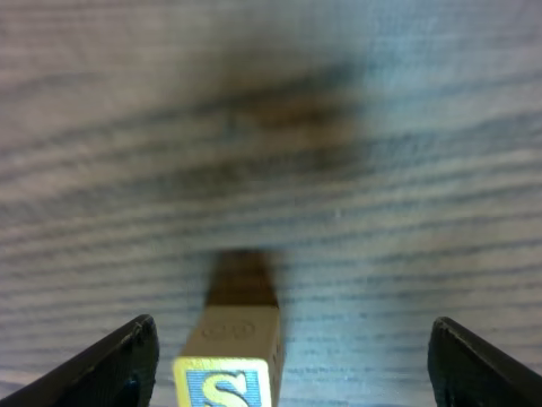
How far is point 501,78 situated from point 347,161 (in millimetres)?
53

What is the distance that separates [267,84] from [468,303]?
0.339ft

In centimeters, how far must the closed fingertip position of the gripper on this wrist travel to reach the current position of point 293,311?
4.2

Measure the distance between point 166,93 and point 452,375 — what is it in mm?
114

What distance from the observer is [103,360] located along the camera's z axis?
7.1 cm

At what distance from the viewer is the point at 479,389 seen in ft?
0.226

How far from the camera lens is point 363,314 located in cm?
13.4

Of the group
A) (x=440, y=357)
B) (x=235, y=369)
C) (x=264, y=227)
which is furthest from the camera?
(x=264, y=227)

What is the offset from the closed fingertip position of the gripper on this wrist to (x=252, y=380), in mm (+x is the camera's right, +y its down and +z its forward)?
(-11, 18, 14)

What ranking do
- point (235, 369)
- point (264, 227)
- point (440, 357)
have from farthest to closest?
point (264, 227) > point (235, 369) > point (440, 357)

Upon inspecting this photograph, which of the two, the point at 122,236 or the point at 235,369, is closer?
the point at 235,369

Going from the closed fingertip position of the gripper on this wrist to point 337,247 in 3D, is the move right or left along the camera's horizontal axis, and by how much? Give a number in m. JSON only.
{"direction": "right", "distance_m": 0.018}

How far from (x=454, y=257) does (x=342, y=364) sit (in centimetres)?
5.9

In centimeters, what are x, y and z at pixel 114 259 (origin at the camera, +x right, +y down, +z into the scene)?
(-5.8, 2.1, 14.0)

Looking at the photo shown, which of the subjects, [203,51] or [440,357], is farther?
[203,51]

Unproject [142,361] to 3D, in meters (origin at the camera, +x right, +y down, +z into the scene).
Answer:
(-0.030, 0.037, 0.088)

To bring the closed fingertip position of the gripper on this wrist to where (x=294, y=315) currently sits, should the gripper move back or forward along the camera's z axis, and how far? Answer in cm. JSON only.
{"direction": "forward", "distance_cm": 4.2}

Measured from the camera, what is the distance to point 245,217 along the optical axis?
0.129 m

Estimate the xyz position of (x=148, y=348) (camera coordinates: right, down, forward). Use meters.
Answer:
(-0.030, 0.036, 0.092)

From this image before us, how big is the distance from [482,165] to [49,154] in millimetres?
148

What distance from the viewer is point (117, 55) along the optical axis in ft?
0.396

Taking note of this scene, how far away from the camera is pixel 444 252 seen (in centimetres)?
12.3

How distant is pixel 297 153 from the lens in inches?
4.78

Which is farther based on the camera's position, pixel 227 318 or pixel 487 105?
pixel 227 318

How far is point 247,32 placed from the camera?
0.373 feet

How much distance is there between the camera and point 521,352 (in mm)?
129
